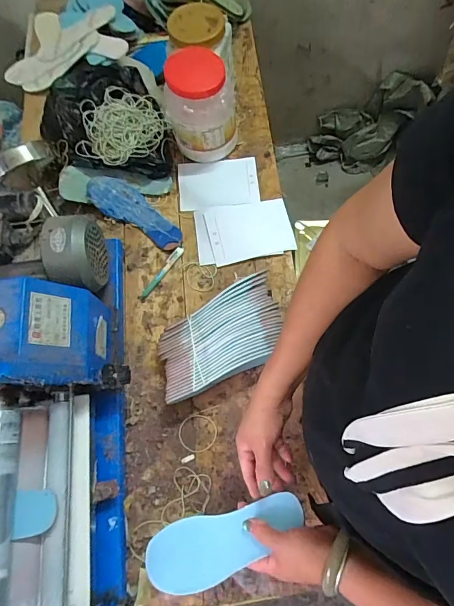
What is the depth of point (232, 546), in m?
0.476
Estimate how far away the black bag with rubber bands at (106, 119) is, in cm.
87.6
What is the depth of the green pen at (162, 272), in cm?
79.8
